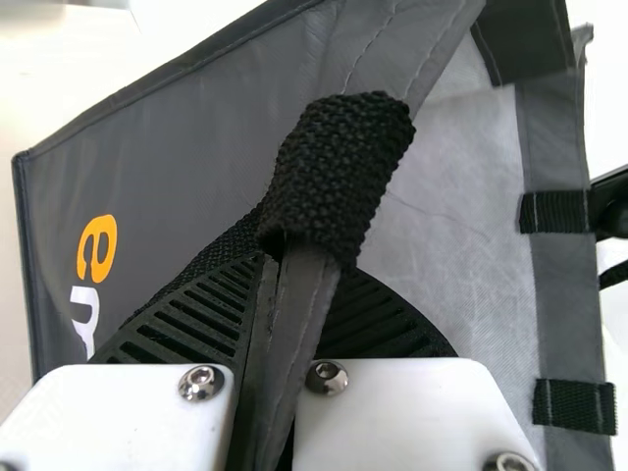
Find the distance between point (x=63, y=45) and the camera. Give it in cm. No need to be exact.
55 cm.

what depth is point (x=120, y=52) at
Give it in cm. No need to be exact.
60 cm.

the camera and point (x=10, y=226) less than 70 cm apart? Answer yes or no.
Yes.

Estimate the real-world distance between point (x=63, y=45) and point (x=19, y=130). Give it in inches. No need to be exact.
6 in.

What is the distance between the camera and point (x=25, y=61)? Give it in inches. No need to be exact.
20 in.

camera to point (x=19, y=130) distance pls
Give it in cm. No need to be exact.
48 cm.

